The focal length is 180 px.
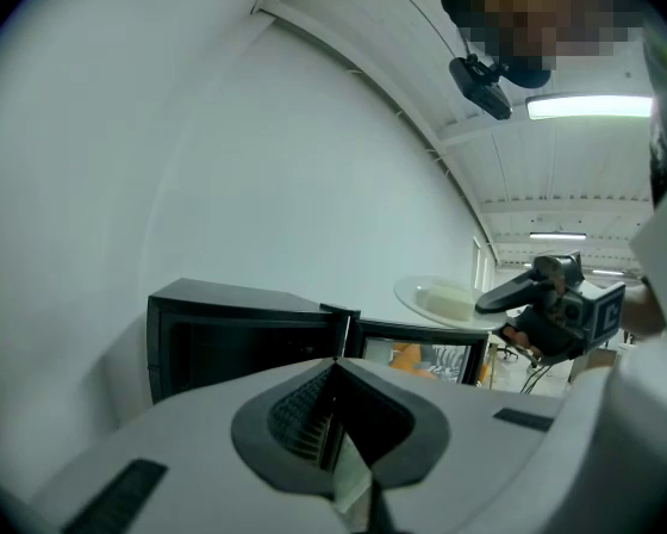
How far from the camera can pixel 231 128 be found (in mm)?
630

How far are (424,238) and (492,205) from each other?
1953mm

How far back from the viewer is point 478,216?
2365 mm

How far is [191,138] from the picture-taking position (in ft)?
1.764

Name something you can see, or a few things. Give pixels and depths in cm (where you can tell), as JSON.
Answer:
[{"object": "plate", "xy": [438, 299], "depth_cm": 18.5}, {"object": "microwave", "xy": [241, 337]}]

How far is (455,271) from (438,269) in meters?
0.552

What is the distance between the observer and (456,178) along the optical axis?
1813mm

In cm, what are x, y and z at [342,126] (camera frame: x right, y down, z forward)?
(5.3, -87.9, 96.7)

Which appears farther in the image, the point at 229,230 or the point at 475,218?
the point at 475,218

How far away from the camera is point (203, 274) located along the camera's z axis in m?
0.620

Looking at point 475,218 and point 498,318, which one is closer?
point 498,318

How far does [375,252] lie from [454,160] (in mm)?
1728

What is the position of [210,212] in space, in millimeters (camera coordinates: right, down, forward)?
(-489, -218, 623)

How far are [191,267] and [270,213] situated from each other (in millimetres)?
400

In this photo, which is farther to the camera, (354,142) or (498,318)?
(354,142)

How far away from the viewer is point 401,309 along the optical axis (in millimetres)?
1352

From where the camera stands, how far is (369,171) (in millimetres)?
1100

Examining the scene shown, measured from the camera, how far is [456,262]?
6.666ft
